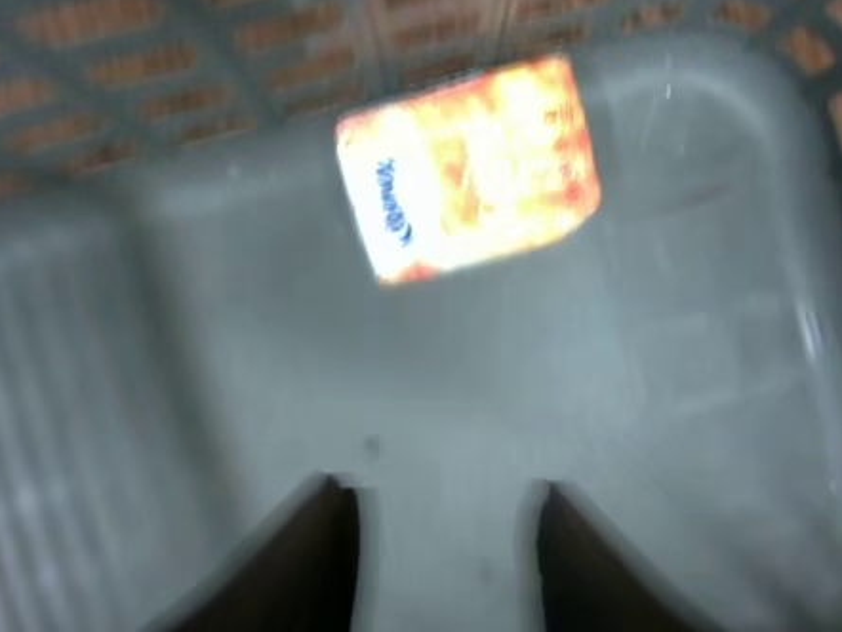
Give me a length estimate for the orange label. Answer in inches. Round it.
From one end to the other, the orange label is roughly 3 inches.
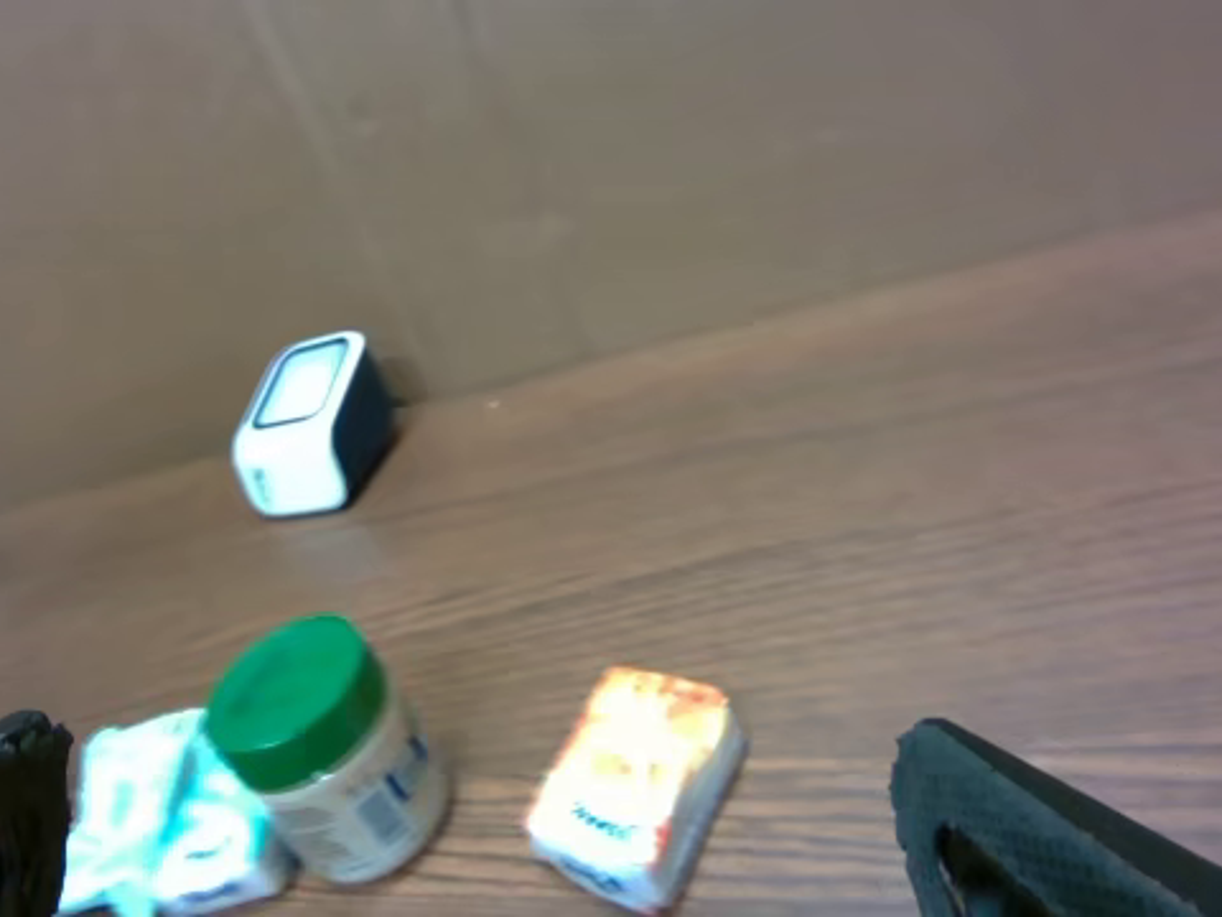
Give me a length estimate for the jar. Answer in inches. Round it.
From one end to the other, the jar is roughly 4 inches.
